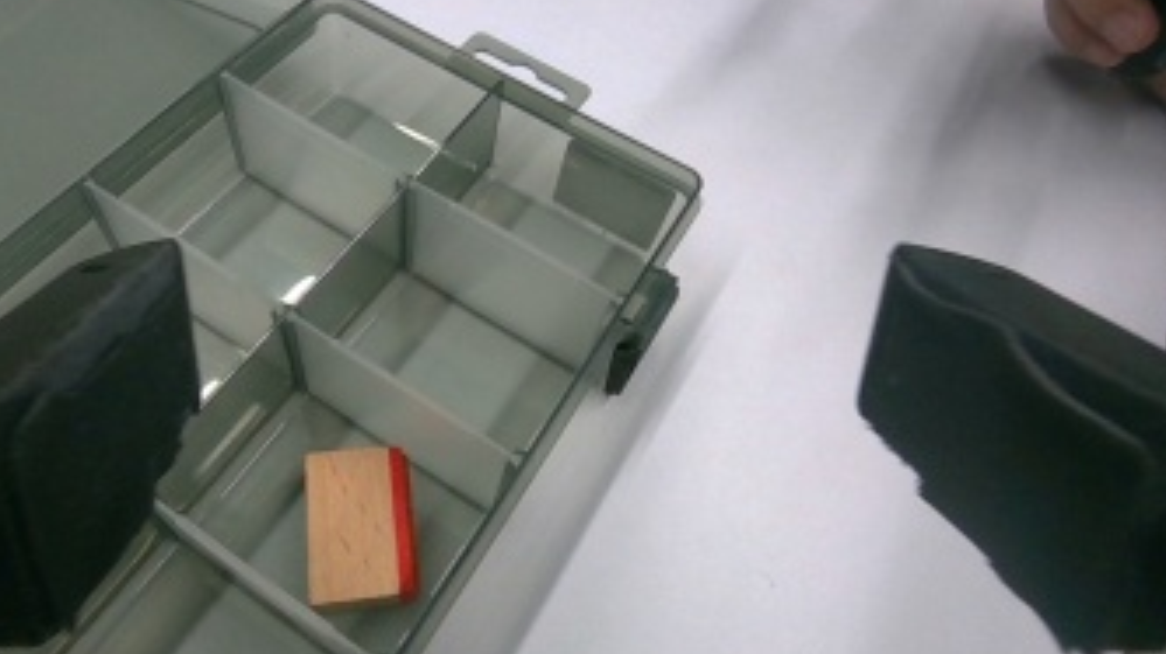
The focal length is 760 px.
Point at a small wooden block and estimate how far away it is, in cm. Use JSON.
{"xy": [358, 508], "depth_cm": 17.8}
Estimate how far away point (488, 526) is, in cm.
15.3
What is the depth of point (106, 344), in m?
0.074
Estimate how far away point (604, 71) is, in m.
0.287
